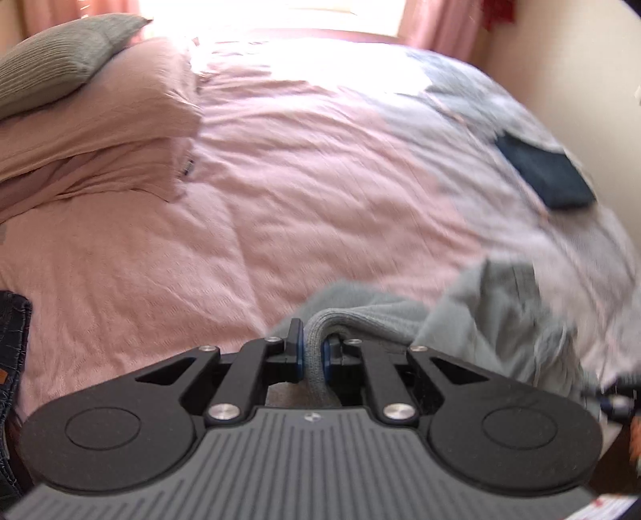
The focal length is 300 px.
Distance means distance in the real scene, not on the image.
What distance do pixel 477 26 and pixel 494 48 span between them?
0.363 m

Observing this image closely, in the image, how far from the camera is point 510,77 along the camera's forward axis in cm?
142.0

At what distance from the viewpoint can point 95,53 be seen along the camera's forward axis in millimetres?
321

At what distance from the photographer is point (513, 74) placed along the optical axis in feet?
4.580

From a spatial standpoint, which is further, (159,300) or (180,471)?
(159,300)

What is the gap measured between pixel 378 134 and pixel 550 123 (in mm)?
1621

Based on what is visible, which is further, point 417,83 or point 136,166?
point 417,83

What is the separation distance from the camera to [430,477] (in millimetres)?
40

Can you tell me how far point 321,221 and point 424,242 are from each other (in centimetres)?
16.5

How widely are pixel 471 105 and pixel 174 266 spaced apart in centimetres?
96.2

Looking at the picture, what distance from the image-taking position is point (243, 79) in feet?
2.183

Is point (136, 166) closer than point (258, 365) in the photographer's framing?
No

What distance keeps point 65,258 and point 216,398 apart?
0.450 metres

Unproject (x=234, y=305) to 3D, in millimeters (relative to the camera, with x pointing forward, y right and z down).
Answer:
(358, -96, 60)

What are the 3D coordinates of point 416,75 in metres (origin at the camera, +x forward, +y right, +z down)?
(0.844, 0.355, -0.622)

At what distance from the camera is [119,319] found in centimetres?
31.5

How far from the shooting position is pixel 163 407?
5.9 centimetres

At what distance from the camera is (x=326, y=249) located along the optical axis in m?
0.411

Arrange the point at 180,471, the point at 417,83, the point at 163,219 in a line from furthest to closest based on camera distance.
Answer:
the point at 417,83
the point at 163,219
the point at 180,471

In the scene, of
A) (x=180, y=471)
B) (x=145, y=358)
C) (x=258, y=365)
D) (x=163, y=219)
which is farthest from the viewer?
(x=163, y=219)

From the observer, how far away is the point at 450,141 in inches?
24.48

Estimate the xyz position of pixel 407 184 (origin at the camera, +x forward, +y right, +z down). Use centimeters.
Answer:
(51.4, 17.2, -13.2)

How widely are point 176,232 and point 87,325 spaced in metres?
0.187
